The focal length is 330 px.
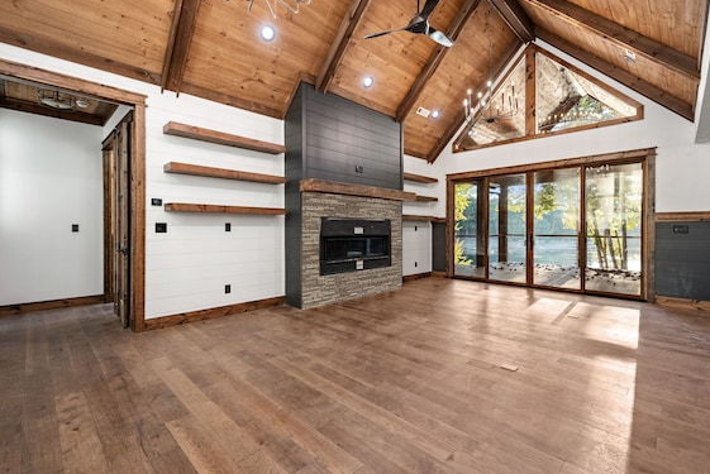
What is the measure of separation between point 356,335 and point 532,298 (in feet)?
11.4

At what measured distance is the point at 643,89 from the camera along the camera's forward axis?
518cm

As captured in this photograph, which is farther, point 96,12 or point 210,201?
point 210,201

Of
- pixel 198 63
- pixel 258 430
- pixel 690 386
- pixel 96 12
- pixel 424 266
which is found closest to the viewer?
pixel 258 430

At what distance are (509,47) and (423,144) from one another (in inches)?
102

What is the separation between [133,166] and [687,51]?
22.3 ft

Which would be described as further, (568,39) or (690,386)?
(568,39)

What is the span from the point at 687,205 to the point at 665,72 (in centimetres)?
202

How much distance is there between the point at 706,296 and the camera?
470 cm

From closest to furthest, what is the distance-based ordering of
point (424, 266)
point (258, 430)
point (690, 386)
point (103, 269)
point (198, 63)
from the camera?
1. point (258, 430)
2. point (690, 386)
3. point (198, 63)
4. point (103, 269)
5. point (424, 266)

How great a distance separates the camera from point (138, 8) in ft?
11.5

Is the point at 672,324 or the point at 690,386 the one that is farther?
the point at 672,324

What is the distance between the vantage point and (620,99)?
551 cm

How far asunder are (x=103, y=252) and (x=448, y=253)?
6.88m

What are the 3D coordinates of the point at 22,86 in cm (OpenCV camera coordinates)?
(-433, -197, 439)

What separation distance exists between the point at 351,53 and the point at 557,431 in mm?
5284

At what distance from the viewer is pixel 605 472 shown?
1.56m

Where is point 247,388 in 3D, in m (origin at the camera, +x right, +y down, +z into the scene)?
(-0.81, 1.14, 2.49)

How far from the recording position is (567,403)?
7.17 ft

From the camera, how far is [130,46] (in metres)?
3.76

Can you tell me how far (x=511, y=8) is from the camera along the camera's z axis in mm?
5453

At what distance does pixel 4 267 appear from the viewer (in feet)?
15.3

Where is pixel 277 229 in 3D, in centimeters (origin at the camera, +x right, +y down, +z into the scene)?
(-122, -12, 525)
